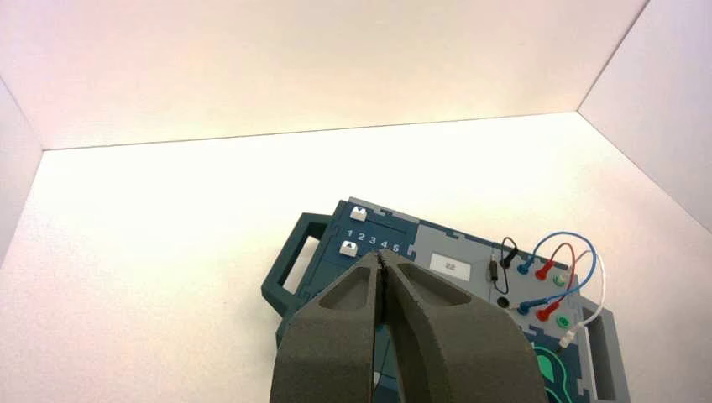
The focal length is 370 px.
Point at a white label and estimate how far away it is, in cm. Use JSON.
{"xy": [448, 266], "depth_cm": 44.9}
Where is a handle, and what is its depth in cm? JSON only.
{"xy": [312, 222], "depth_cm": 47.4}
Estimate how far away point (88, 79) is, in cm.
55.0
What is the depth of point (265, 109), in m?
0.672
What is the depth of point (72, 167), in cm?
58.9
